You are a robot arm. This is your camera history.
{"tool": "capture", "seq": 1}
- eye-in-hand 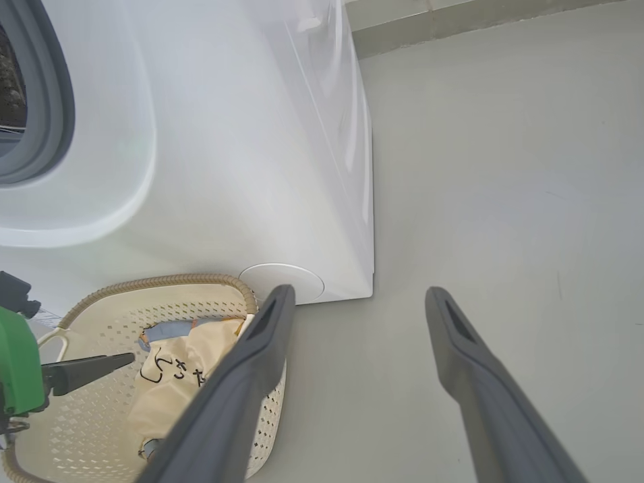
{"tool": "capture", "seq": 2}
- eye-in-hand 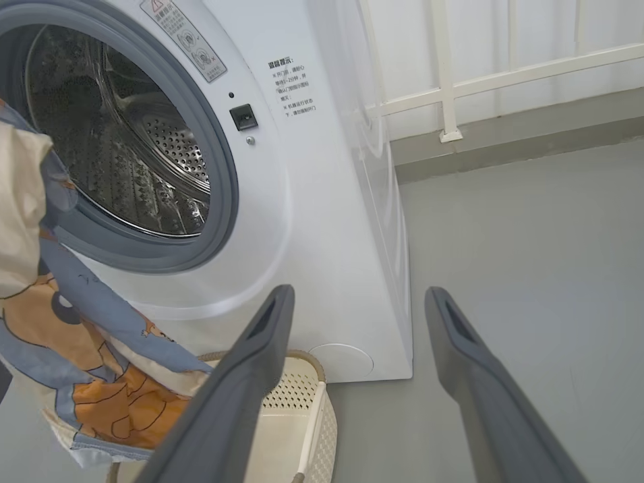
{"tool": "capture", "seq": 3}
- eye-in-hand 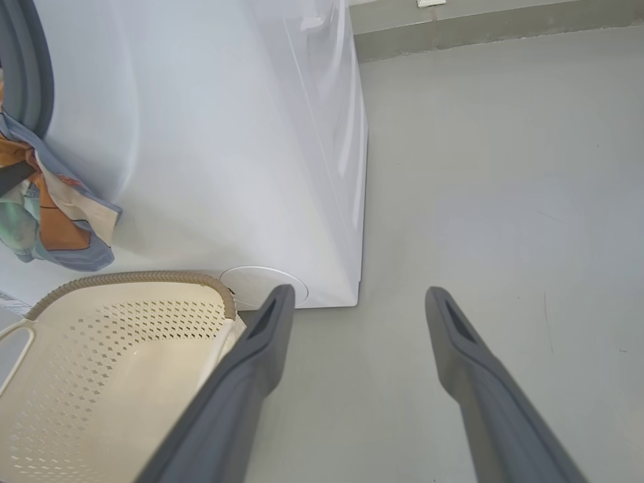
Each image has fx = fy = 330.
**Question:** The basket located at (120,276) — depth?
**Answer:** around 39.9 centimeters

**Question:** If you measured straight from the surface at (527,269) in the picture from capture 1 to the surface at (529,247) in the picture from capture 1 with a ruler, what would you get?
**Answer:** around 3.3 centimeters

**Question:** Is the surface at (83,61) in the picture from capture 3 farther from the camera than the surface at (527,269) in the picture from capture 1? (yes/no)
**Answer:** no

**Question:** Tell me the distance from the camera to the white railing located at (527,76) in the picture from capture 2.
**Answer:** around 89.6 centimeters

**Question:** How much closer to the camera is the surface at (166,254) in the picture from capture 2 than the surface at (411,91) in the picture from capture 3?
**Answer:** 23.2 centimeters

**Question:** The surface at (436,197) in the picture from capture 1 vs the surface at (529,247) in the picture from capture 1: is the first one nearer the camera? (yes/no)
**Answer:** no

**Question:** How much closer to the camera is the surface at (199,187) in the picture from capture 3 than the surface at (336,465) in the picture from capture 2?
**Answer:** 18.8 centimeters

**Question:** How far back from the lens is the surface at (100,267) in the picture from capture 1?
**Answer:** around 41.7 centimeters

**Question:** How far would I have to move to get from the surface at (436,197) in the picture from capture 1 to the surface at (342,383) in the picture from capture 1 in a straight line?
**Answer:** around 31.1 centimeters

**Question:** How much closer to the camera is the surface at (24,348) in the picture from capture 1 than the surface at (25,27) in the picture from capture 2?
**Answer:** 9.1 centimeters

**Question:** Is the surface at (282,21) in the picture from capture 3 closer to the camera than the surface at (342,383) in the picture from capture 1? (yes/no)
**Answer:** yes

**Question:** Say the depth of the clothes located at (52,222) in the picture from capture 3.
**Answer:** around 29.4 centimeters

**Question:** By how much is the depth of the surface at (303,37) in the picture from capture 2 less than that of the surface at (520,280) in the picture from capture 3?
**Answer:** 13.8 centimeters

